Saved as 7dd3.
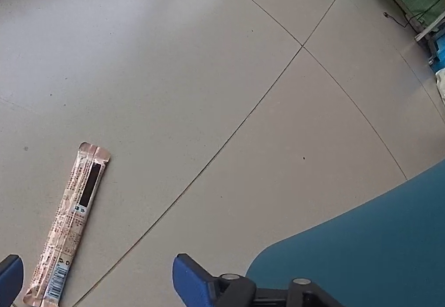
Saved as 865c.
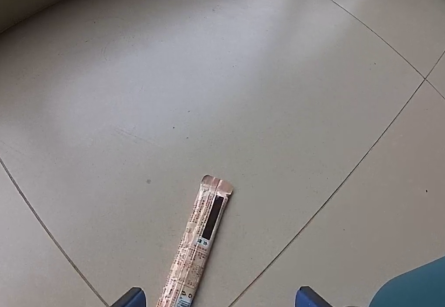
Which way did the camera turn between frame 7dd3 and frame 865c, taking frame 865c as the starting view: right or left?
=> Right
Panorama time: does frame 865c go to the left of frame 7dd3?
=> Yes
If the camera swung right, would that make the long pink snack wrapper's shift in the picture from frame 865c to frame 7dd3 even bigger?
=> Yes
